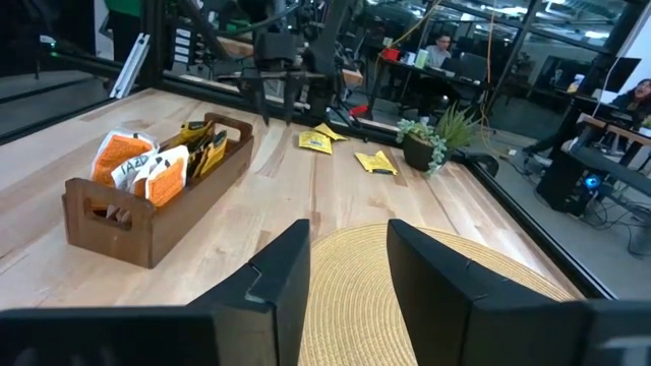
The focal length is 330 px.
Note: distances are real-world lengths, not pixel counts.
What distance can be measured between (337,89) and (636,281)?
2.785m

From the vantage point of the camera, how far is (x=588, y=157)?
3.041m

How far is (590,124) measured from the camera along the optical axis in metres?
3.327

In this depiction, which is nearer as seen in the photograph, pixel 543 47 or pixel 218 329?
pixel 218 329

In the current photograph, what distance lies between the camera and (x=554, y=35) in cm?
374.2

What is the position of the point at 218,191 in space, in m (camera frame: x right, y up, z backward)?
(-0.122, -0.012, -0.385)

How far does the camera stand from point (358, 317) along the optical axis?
287 millimetres

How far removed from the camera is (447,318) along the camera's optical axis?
68mm

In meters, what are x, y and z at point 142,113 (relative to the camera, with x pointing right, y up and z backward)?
(-0.315, 0.119, -0.574)

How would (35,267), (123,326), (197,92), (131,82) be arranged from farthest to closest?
(197,92) > (131,82) > (35,267) > (123,326)

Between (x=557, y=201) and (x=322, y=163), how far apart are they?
10.955 ft

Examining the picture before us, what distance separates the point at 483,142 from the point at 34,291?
4699 mm

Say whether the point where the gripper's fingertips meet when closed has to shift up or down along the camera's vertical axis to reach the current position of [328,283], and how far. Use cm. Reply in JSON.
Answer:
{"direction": "down", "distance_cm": 7.9}

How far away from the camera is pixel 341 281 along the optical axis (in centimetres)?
32.3

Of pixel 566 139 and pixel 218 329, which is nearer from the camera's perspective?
pixel 218 329

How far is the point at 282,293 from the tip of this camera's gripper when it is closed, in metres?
0.050

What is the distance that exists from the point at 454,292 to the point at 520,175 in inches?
171.60

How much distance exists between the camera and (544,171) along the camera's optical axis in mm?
3651

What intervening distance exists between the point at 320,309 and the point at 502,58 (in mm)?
4381

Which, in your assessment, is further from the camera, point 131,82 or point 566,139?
point 566,139

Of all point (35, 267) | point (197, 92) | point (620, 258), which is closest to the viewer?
point (35, 267)

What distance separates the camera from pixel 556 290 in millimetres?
398

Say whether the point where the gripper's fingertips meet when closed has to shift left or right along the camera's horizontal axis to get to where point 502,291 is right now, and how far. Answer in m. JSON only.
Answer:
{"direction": "right", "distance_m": 0.023}

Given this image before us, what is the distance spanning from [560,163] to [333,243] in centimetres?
361.4

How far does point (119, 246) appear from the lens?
0.272 metres

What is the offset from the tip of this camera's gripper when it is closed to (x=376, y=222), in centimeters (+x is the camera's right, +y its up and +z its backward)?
(6.1, -3.6, -33.3)

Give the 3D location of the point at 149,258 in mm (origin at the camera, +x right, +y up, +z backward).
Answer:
(-145, -64, -275)
